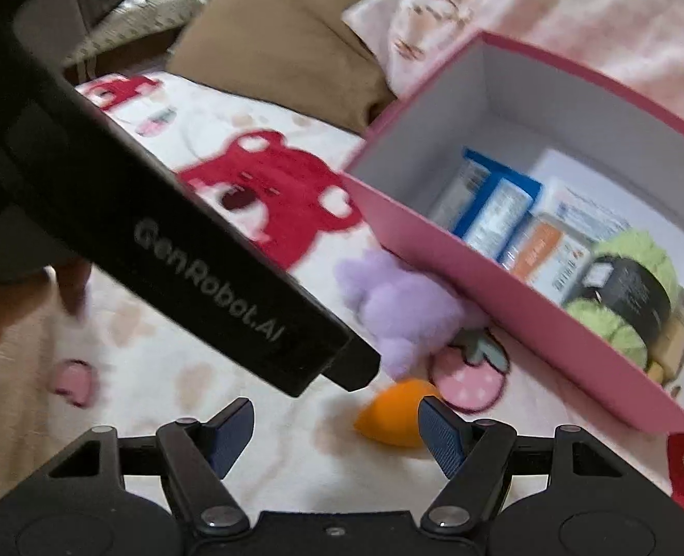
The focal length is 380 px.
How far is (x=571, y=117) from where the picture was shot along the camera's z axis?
0.896ft

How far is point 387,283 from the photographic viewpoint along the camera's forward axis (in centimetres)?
25.6

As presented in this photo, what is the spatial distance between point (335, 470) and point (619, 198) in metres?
0.317

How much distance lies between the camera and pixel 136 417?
0.203m

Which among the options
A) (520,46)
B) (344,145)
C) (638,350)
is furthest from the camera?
(344,145)

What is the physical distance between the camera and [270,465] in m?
0.194

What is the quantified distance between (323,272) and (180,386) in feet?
0.448

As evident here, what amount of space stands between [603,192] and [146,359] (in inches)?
15.27

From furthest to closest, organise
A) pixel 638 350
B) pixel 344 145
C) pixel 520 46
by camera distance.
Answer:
1. pixel 344 145
2. pixel 520 46
3. pixel 638 350

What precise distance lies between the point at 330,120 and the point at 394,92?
0.085 meters

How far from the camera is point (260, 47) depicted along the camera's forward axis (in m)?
0.499

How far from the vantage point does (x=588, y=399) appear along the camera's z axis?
0.220 m

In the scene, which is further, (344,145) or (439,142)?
(344,145)

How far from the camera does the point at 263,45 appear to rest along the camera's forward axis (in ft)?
1.628

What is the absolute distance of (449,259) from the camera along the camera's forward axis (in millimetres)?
232

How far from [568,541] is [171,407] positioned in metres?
0.225

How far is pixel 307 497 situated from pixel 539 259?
220 millimetres

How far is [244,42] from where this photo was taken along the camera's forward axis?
522mm

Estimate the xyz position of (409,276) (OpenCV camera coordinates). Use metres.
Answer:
(0.045, -0.001, 0.256)

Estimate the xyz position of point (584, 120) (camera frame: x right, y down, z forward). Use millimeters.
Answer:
(206, -141, 263)

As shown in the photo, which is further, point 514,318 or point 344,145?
point 344,145

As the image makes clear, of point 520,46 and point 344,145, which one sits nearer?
point 520,46

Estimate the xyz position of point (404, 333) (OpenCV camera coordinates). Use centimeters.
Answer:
(3.8, 3.3, 23.1)
